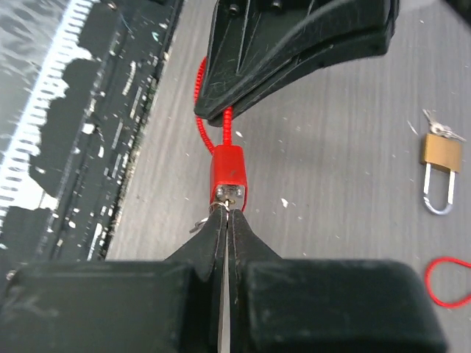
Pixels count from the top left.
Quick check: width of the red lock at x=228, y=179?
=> It measures about 2 centimetres.
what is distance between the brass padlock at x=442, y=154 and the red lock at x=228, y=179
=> Around 41 centimetres, point to point.
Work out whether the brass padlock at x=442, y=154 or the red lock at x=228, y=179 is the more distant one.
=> The brass padlock lies farther out.
